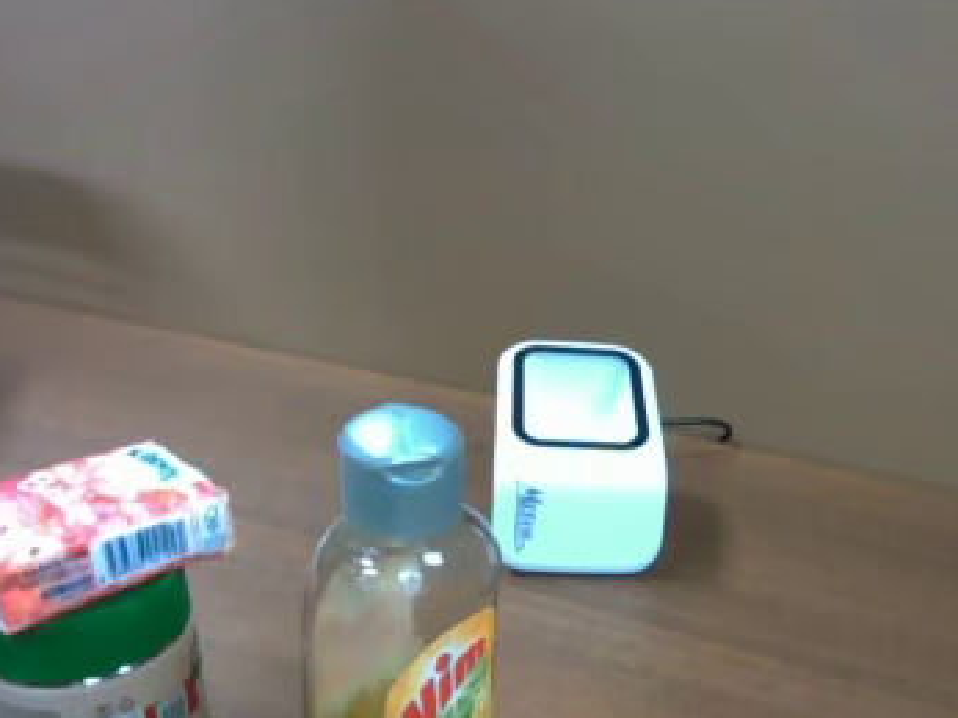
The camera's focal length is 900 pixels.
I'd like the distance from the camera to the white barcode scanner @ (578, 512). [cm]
45.6 cm
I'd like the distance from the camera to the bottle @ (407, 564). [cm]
22.9 cm
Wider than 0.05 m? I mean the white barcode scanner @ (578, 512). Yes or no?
Yes
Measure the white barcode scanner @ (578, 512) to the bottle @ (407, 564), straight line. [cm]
23.0 cm
